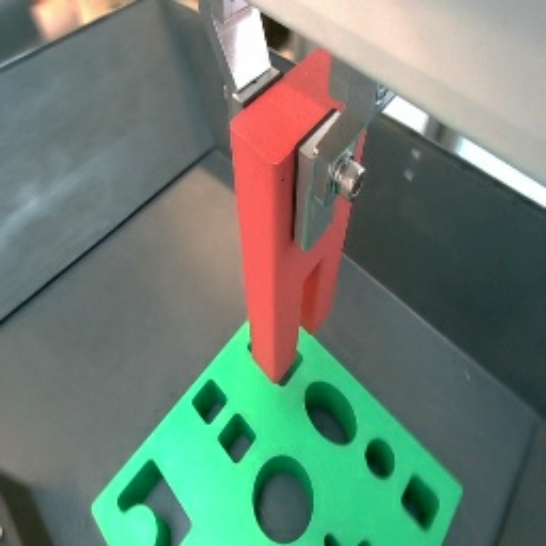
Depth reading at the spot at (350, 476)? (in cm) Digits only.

28.9

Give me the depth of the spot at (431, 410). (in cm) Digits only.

36.4

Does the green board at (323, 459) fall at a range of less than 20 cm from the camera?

no

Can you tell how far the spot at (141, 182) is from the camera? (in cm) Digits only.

51.4

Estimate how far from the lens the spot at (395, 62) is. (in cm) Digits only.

7.1

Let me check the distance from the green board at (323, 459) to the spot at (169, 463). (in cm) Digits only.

13.8

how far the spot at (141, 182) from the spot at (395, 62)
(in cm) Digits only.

50.0

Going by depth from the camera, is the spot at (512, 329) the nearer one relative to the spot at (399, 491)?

no

